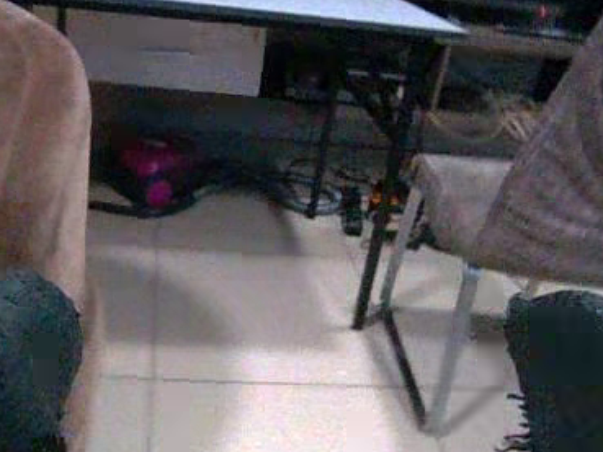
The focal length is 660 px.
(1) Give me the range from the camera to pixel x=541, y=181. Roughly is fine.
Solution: It's roughly 1.00 metres from the lens.
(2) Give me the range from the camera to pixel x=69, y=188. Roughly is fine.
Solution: It's roughly 0.73 metres from the lens.
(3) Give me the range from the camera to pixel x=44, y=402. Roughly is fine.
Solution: It's roughly 0.08 metres from the lens.
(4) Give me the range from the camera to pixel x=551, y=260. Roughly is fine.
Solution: It's roughly 1.08 metres from the lens.
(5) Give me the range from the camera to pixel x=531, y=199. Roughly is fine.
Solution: It's roughly 1.02 metres from the lens.
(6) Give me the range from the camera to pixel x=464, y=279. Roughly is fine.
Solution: It's roughly 1.15 metres from the lens.
